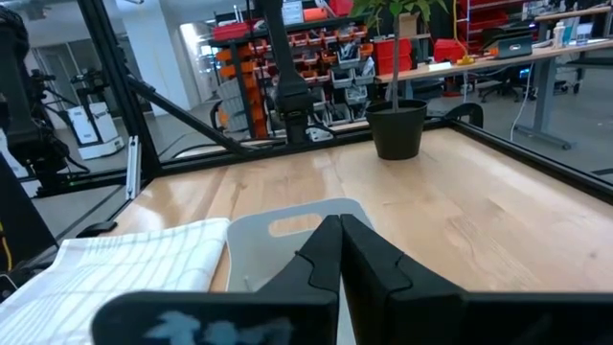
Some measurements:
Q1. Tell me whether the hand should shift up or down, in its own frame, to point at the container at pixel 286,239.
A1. down

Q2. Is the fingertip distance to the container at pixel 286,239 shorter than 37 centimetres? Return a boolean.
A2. true

